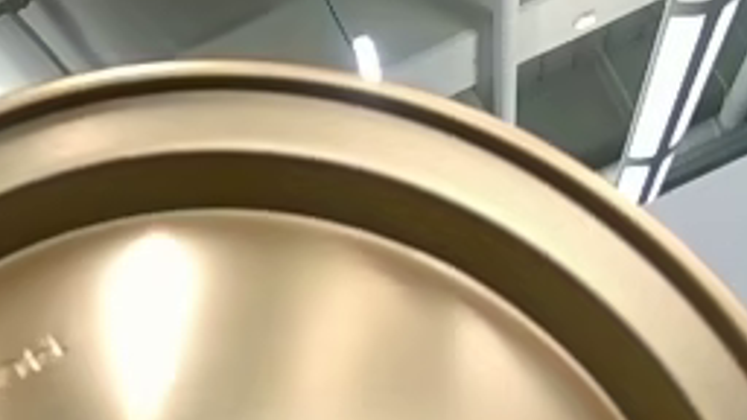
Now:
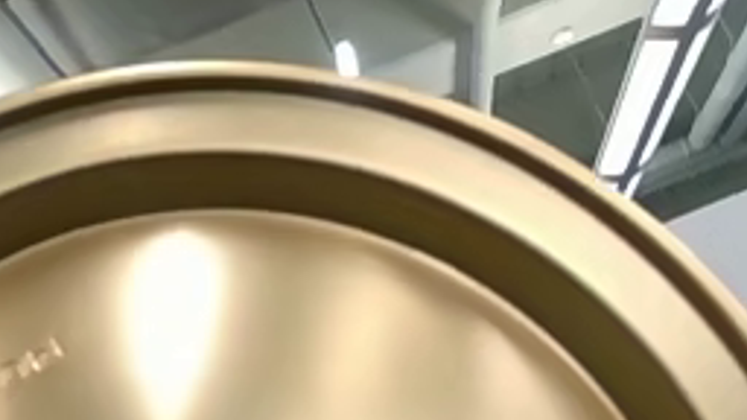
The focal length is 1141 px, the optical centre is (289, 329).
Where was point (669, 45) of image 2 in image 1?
[695, 21]
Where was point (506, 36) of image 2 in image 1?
[527, 23]
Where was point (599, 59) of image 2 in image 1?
[623, 43]
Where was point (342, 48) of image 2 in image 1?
[361, 43]
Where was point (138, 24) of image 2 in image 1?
[151, 29]
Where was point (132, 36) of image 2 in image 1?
[145, 42]
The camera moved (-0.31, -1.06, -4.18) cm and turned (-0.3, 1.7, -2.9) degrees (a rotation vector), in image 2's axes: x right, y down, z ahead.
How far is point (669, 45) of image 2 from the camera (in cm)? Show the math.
Match in image 1: (695, 21)
Lens distortion: small
Without the rotation = (695, 21) rotated by (0.3, -1.7, 2.9) degrees = (673, 38)
Disparity in y = 38 - 45 = -7 px, too small to triangulate
Estimated depth ≈ 300.3 cm
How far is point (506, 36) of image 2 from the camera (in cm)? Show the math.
Match in image 1: (527, 23)
Lens distortion: small
Without the rotation = (527, 23) rotated by (0.3, -1.7, 2.9) degrees = (507, 30)
Disparity in y = 30 - 36 = -6 px, too small to triangulate
Estimated depth ≈ 344.1 cm
